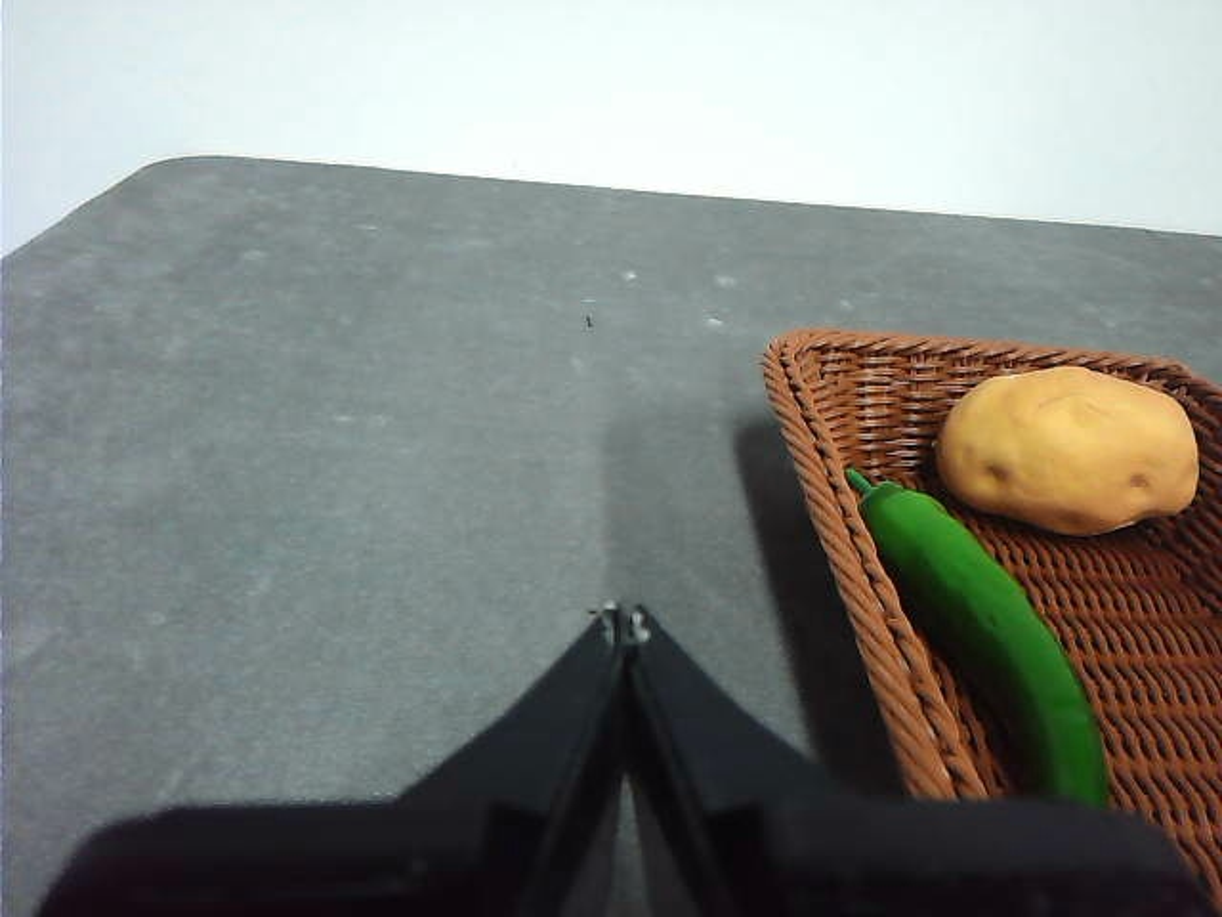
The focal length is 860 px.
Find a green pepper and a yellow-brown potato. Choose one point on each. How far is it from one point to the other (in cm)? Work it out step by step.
Green pepper: pixel (974, 612), depth ≈ 26.5 cm
Yellow-brown potato: pixel (1072, 449), depth ≈ 31.2 cm
Gap across the image ≈ 7.3 cm
Depth gap = 31.2 − 26.5 = 4.7 cm
Straight-line distance = √(gap across the image² + depth gap²) = √(7.3² + 4.7²) = 8.7 cm
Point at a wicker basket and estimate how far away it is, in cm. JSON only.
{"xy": [1131, 597], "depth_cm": 31.7}
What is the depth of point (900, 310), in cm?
56.6
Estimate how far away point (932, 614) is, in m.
0.280
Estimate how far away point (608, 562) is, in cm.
32.3
